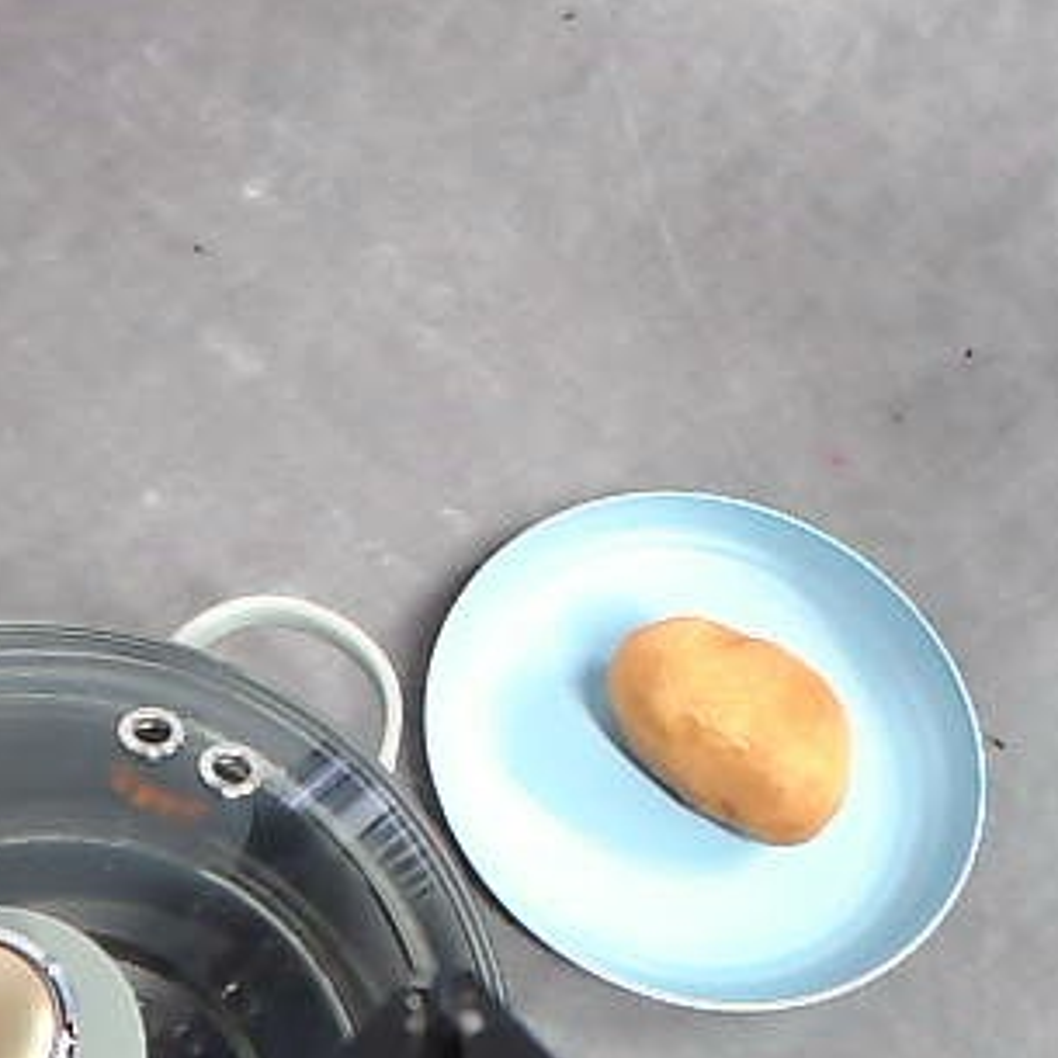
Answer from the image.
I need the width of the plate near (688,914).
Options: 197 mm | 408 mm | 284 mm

197 mm

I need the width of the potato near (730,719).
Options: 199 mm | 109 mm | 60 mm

60 mm

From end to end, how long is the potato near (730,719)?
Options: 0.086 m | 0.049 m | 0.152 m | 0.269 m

0.086 m

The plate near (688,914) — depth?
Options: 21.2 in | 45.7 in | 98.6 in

21.2 in

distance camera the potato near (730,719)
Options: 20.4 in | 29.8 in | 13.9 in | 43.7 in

20.4 in

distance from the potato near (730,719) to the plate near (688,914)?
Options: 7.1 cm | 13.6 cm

7.1 cm

